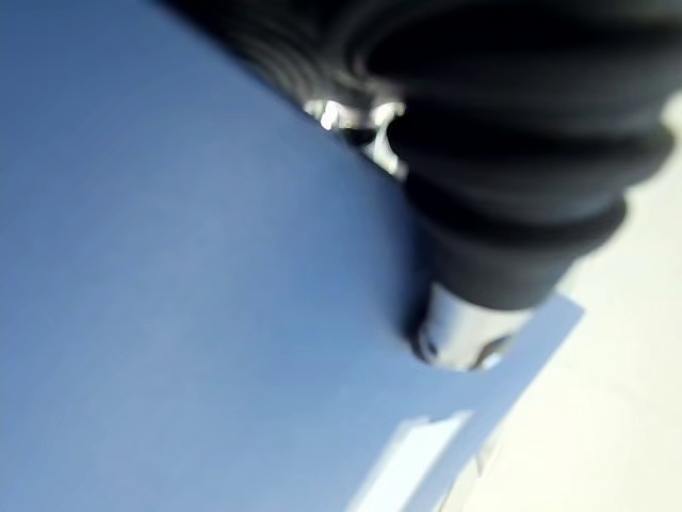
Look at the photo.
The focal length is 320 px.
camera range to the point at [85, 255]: 6.1 centimeters
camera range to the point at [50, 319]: 6.2 centimeters
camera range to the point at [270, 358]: 9.3 centimeters
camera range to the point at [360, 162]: 8.2 centimeters
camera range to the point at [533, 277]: 7.3 centimeters
